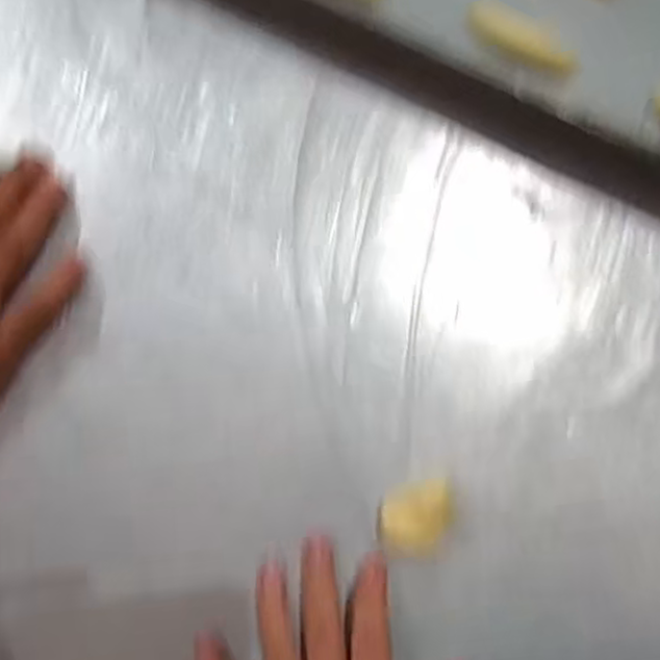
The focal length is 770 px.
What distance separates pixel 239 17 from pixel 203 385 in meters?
0.209

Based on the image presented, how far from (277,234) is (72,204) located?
0.113 meters

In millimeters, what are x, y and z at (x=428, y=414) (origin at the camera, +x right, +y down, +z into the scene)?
(55, 47, 428)

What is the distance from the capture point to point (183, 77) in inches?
17.19

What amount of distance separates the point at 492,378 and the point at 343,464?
0.096 m

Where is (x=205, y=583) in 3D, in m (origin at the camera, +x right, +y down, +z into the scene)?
(-0.065, 0.133, 0.413)

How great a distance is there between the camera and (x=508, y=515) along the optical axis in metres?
0.423

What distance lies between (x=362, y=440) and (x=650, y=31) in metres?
0.292

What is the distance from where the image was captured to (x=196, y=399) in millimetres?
425

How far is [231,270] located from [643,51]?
0.889ft

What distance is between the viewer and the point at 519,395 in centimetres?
42.8

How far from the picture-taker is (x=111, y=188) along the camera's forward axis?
42.9cm

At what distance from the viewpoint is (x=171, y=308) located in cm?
42.5

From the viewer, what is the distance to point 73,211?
42.7 cm

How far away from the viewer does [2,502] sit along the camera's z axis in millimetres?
415

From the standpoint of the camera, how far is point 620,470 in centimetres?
42.2

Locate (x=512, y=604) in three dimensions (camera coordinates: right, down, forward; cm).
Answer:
(9.9, 14.8, 41.8)

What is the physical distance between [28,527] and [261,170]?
228mm
